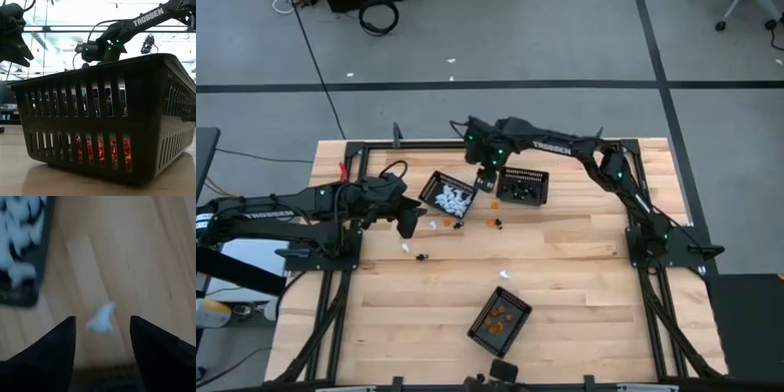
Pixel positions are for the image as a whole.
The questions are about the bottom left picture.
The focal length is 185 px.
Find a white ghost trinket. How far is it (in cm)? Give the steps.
Position in the image: (100, 319)
Edges: (99, 333), (102, 304)
Size in the image = √((102 − 99)² + (333 − 304)²) = 29 px
True size ≈ 2.9 cm
Distance from the camera = focal length × true size / size in the image = 185 × 2.9 / 29 = 18.5 cm
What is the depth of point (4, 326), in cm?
18.4
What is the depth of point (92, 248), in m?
0.17
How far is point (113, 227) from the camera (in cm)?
17.2
